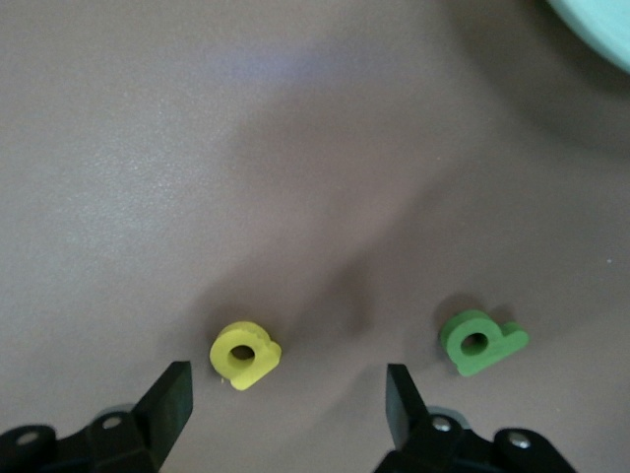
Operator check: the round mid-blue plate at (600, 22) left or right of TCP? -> right
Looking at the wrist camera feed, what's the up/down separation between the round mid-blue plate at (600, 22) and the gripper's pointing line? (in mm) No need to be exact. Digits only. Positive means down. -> -128
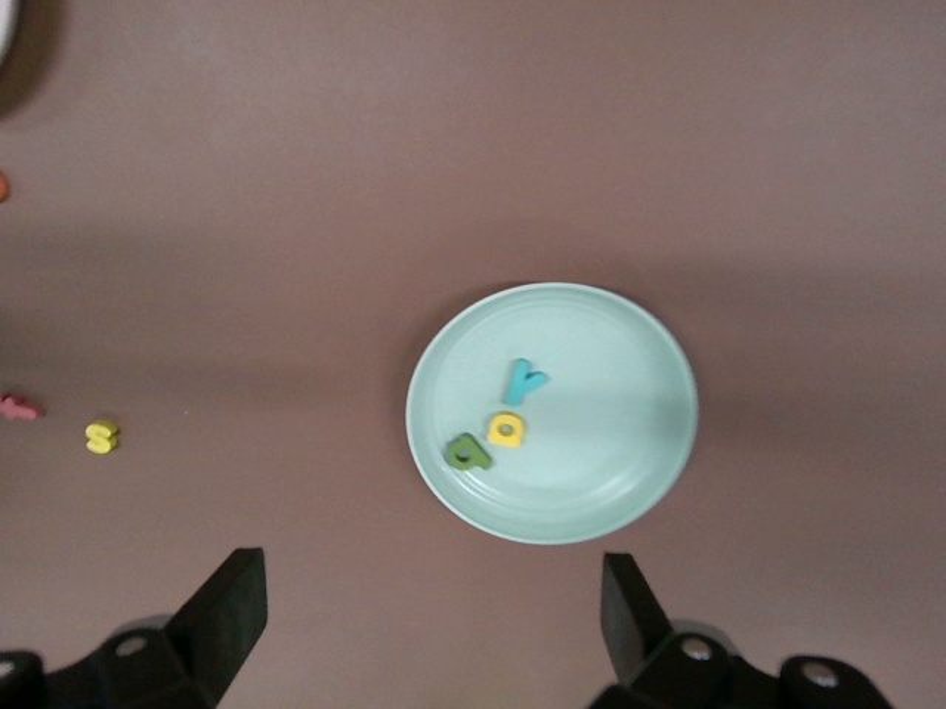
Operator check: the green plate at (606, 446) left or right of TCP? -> right
